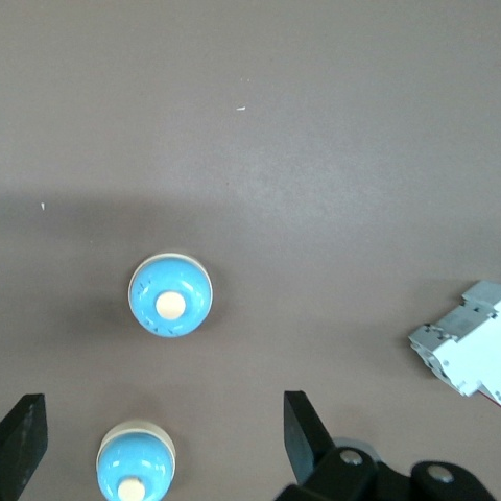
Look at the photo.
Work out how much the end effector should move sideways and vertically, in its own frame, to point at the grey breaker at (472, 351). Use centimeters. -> 21.1 centimeters to the right; 2.4 centimeters down
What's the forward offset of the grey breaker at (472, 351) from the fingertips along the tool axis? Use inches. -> 4.6 inches
